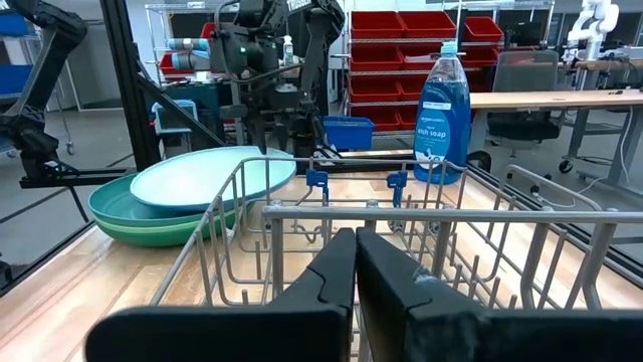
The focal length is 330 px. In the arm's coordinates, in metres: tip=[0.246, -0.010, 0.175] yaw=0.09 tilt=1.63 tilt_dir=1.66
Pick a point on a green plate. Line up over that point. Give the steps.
Green plate: pixel (157, 236)
Where the gripper would land: below the image
Gap right in the image: about -0.233 m
Gap up in the image: about 0.296 m
Image right, in the arm's axes = (cos(yaw), sin(yaw)) = (cos(0.09), sin(0.09)) = (0.996, 0.090)
Image up, in the arm's axes = (-sin(yaw), cos(yaw)) = (-0.090, 0.996)
Move = gap right * image right + gap up * image up = -0.233 * (0.996, 0.090) + 0.296 * (-0.090, 0.996) = (-0.259, 0.274) m
New position = tip + move = (0.246, -0.010) + (-0.259, 0.274) = (-0.013, 0.264) m
Distance to move = sqrt((-0.259)^2 + 0.274^2) = 0.377 m
Lined up to begin with (within 0.02 m)? 0.377 >= 0.02, so no
